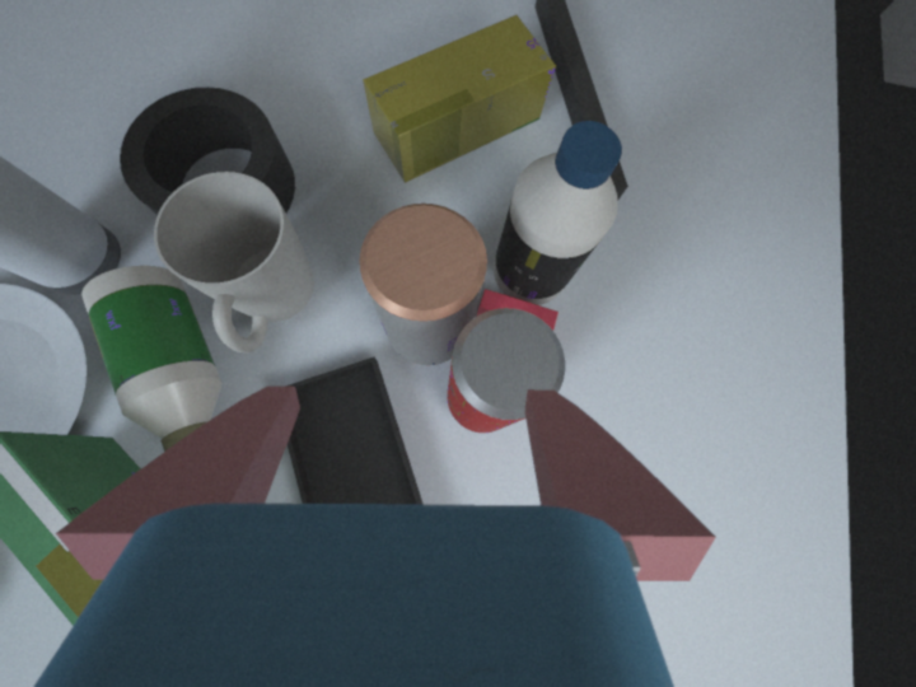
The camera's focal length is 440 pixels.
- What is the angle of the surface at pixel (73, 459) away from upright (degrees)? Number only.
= 0
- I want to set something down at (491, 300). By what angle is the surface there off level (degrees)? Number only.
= 0
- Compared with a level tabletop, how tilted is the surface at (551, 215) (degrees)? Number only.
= 59
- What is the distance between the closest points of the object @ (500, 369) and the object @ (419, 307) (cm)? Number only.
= 1.0
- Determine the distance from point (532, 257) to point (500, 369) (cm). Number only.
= 10.4
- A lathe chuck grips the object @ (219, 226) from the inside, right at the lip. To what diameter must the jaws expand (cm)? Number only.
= 7.0
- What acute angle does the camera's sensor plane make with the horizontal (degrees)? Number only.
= 14
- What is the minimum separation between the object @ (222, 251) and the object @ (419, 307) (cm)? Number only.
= 5.4
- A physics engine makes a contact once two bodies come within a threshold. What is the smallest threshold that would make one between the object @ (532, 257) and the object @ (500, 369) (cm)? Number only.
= 5.5
